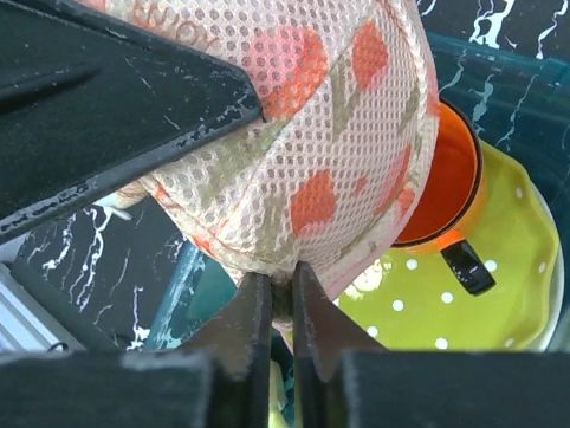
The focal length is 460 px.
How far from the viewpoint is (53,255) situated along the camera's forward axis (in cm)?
53.3

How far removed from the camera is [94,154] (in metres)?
0.086

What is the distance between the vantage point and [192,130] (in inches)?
3.78

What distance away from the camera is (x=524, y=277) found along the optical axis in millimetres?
286

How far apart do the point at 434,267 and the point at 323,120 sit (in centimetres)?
22.4

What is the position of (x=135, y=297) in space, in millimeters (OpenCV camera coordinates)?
(-150, 84, 466)

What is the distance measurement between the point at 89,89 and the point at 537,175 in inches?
12.02

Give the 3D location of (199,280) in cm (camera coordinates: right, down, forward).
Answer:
(-6.3, 4.9, 34.3)

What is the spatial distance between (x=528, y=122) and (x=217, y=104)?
0.288 metres

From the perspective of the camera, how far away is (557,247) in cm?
26.9

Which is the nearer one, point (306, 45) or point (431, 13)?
point (306, 45)

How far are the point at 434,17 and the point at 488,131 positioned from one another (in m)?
0.103

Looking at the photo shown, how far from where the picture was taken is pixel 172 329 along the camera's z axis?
0.341m

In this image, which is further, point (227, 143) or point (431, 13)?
point (431, 13)

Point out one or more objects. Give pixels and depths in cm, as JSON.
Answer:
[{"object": "bulging bag", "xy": [285, 77], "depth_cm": 11.3}]

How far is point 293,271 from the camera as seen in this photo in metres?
0.125

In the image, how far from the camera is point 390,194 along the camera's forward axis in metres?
0.150

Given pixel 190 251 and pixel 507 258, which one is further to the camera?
pixel 190 251
